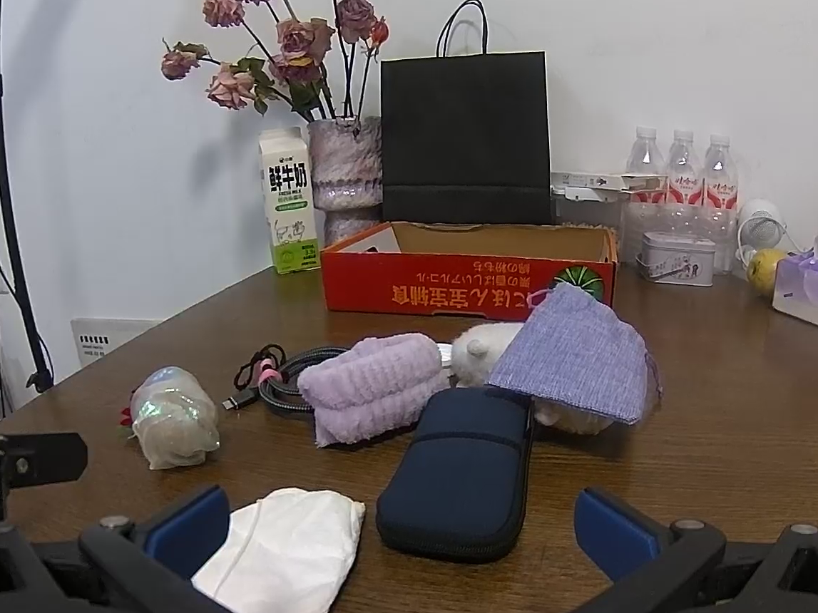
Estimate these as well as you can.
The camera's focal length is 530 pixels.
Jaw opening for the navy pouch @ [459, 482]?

0.069m

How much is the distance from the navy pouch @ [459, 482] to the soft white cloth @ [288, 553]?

0.091m

